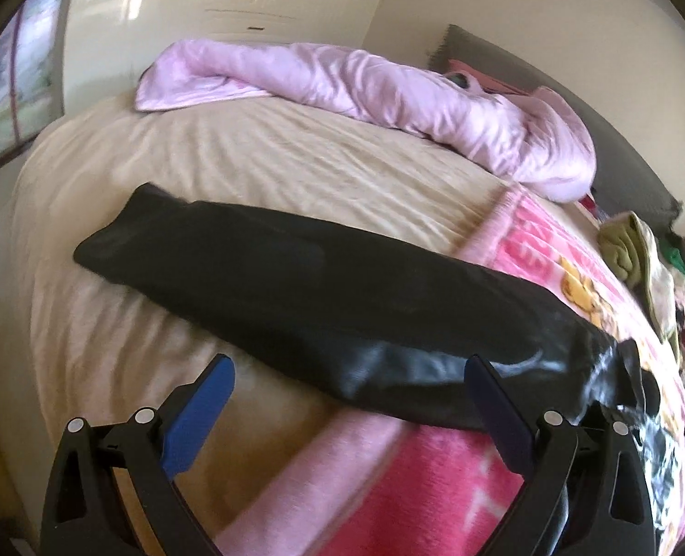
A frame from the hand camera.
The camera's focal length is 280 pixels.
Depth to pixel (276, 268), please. 170 millimeters
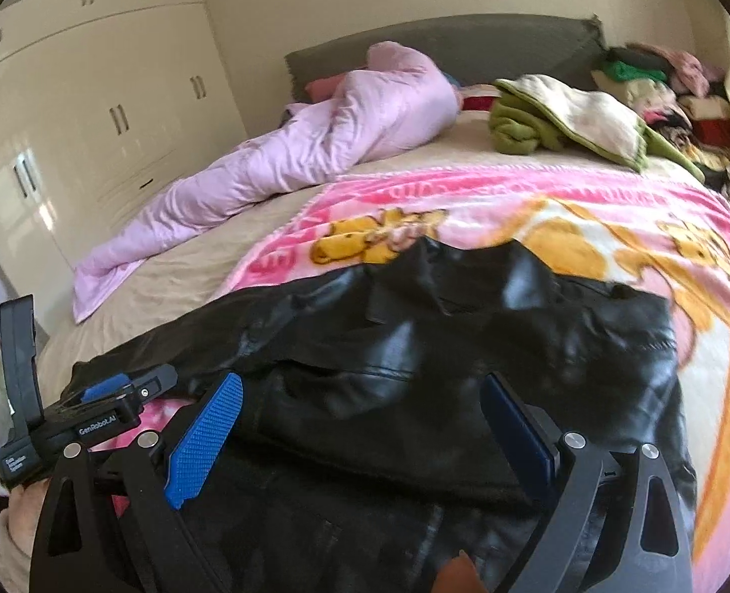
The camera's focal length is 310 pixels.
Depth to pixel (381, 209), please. 541 millimeters
